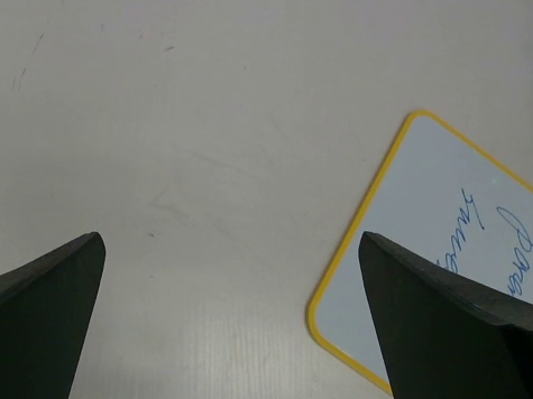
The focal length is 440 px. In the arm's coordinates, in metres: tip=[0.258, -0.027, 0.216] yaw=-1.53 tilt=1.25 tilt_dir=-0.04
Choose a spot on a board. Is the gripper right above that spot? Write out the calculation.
Board: pixel (440, 196)
Where the gripper would land: (168, 303)
Offset right in the image ≈ 0.265 m
Offset up in the image ≈ 0.112 m
Image right, in the arm's axes = (cos(yaw), sin(yaw)) = (cos(-1.53), sin(-1.53)) = (0.041, -0.999)
Image up, in the arm's axes = (-sin(yaw), cos(yaw)) = (0.999, 0.041)
Move = offset right * image right + offset up * image up = 0.265 * (0.041, -0.999) + 0.112 * (0.999, 0.041) = (0.123, -0.260) m
New position = tip + move = (0.258, -0.027) + (0.123, -0.260) = (0.381, -0.287) m
Length of the move = sqrt(0.123^2 + (-0.260)^2) = 0.288 m
Lined up (within 0.02 m)? 0.288 >= 0.02, so no
